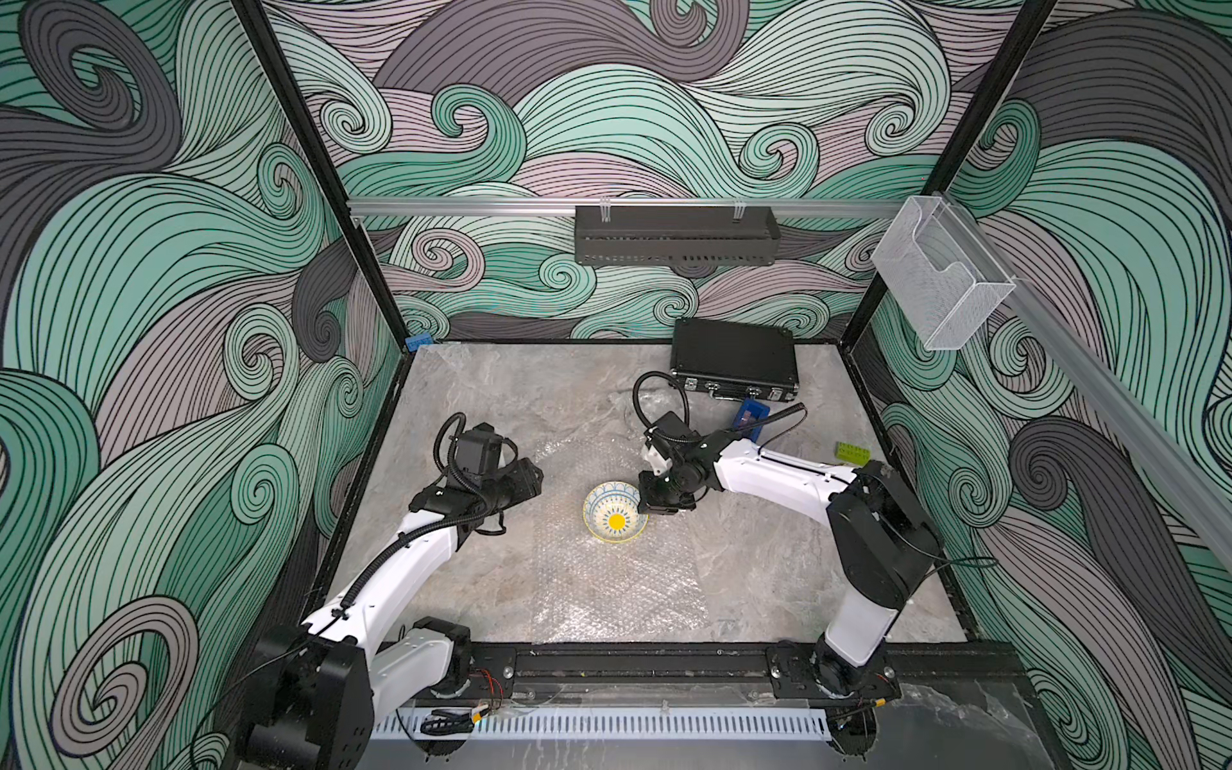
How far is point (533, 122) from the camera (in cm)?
86.7
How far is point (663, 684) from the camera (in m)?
0.739
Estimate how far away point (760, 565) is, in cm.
86.4
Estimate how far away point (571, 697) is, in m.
0.734
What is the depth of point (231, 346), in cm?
70.5
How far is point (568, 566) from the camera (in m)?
0.861
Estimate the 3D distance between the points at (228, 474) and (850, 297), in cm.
132.6
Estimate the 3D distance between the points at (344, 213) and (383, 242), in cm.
10.6
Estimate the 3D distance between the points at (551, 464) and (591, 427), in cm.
13.0
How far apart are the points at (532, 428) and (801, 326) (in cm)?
76.3
